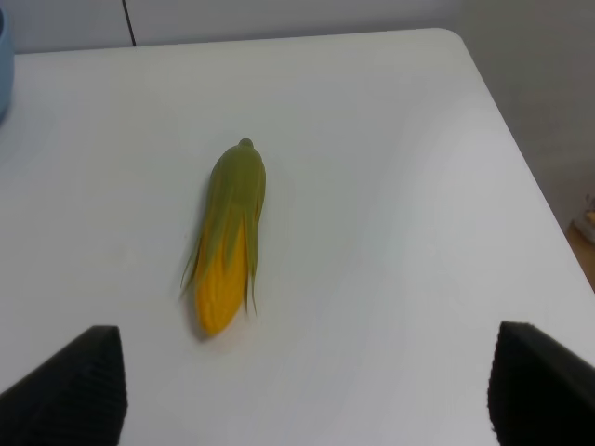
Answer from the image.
Estimate the cob's real width, not how big it looks in the image.
~4.9 cm
